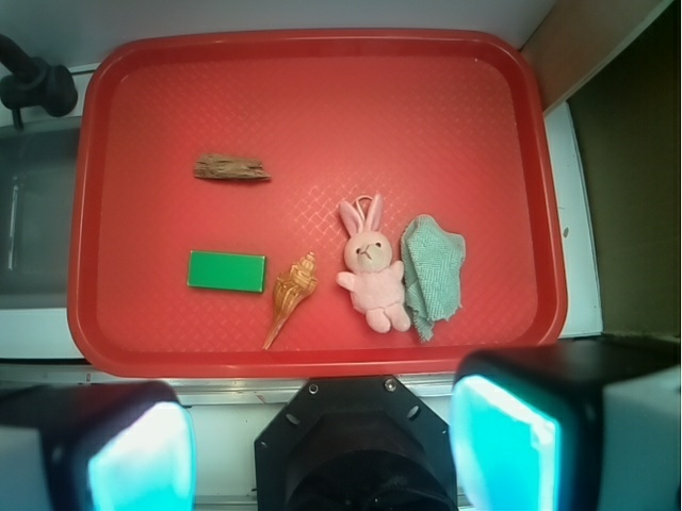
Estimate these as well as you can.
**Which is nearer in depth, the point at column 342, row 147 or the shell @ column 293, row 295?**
The shell @ column 293, row 295

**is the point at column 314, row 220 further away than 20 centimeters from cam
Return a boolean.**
True

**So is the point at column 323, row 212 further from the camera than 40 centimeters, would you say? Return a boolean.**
False

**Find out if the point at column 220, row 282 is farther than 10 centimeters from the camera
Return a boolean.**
True

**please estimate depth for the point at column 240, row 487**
27.1 centimeters

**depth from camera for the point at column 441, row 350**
28.4 centimeters

